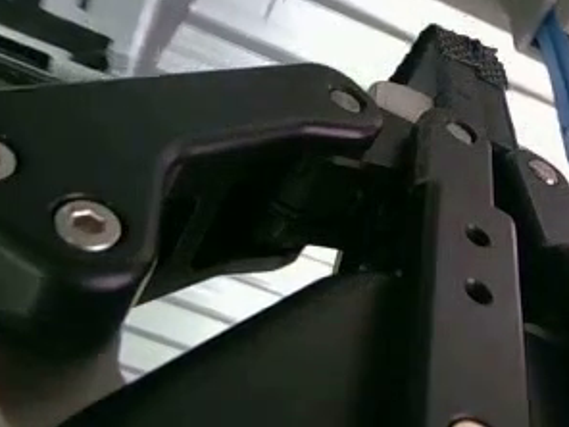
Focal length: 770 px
The range from the camera to pixel (33, 231) is 7 centimetres.
Along the camera's viewing axis, pixel (229, 364) is 7 centimetres out.
A string stretched from pixel (470, 383) to pixel (483, 100) would measure 8 centimetres.
The photo places pixel (170, 64) at a depth of 41 centimetres.
Comparing pixel (508, 229) and pixel (470, 383), the smaller distance from the camera belongs to pixel (470, 383).
Between pixel (79, 202) and pixel (483, 100), the one that comes first in depth is pixel (79, 202).
The distance of pixel (79, 202) from pixel (508, 229) is about 5 centimetres.
